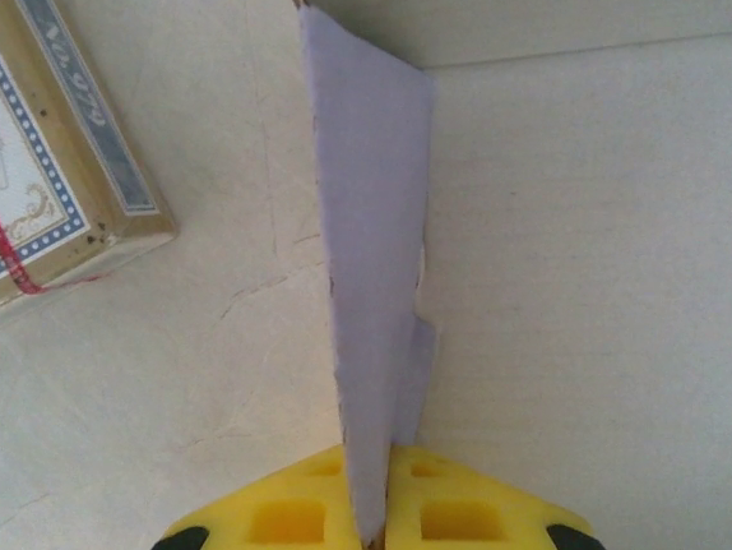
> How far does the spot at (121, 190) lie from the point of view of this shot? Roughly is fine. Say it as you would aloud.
eight centimetres
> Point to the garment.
not in the image
